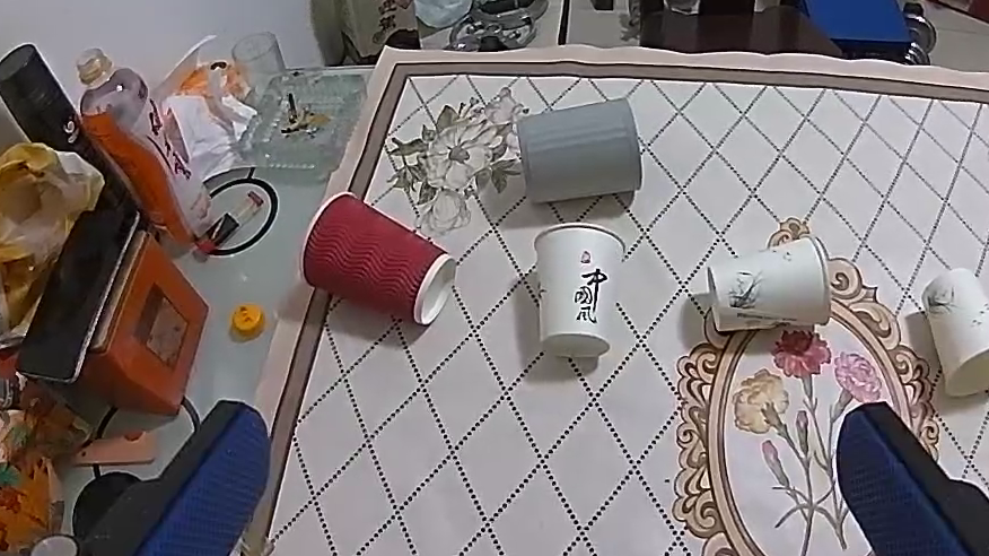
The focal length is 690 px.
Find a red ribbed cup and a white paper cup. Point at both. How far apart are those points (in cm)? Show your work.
Red ribbed cup: pixel (370, 260), depth ≈ 53.6 cm
White paper cup: pixel (577, 255), depth ≈ 52.9 cm
Offset across the image ≈ 16.3 cm
Depth offset = 53.6 − 52.9 = 0.7 cm
Straight-line distance = √(offset across the image² + depth offset²) = √(16.3² + 0.7²) = 16.3 cm
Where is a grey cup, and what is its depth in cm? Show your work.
Pixel: (584, 148)
Edge pixels: (521, 159), (639, 143)
Size in the image = √((639 − 521)² + (159 − 143)²) = 119 px
Real size ≈ 10.2 cm
Distance from the camera = focal length × real size ÷ size in the image = 690 × 10.2 ÷ 119 = 59.1 cm
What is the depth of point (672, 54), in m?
0.773
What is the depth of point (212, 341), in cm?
57.7
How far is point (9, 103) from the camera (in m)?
0.460
